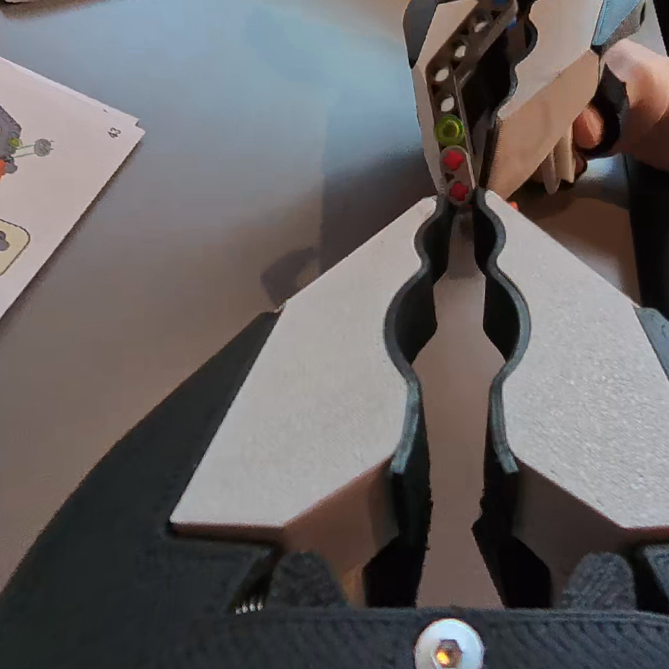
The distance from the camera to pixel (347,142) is 24.5 cm.
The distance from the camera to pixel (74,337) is 17.2 cm.
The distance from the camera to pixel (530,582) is 18.3 cm.
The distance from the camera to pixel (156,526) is 7.5 cm.
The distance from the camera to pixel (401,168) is 24.9 cm.
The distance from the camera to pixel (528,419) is 7.5 cm.
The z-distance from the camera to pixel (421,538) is 17.9 cm.
